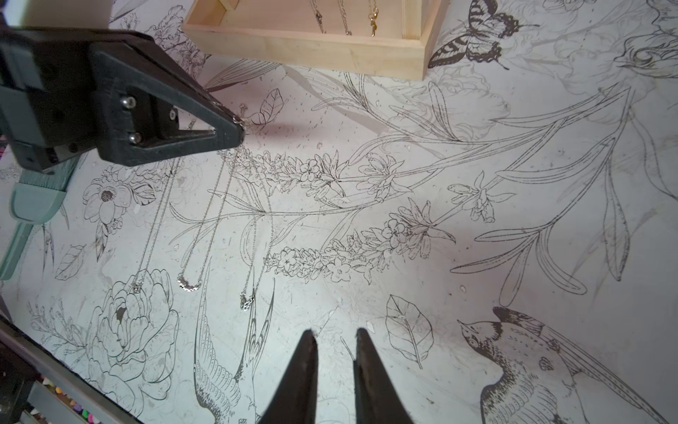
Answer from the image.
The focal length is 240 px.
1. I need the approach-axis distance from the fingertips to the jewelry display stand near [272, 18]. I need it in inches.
Approximately 12.5in.
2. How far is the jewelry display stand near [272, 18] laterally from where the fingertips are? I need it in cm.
Left by 8.2cm.
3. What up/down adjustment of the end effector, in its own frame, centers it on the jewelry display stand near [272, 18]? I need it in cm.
Up by 15.5cm.
